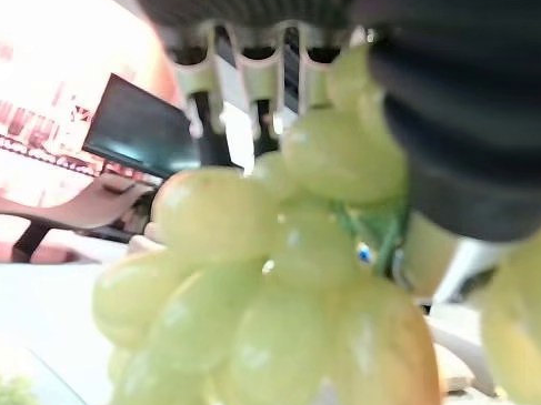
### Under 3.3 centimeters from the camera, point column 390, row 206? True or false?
false

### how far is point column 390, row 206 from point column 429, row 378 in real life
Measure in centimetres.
around 3.7 centimeters

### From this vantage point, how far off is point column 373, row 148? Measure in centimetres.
around 7.5 centimeters

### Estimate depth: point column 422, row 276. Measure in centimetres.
around 7.4 centimeters

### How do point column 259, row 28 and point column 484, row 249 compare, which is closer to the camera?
point column 484, row 249

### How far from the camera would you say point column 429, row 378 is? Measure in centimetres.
around 6.9 centimeters

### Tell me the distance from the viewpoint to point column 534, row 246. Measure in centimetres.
around 6.7 centimeters

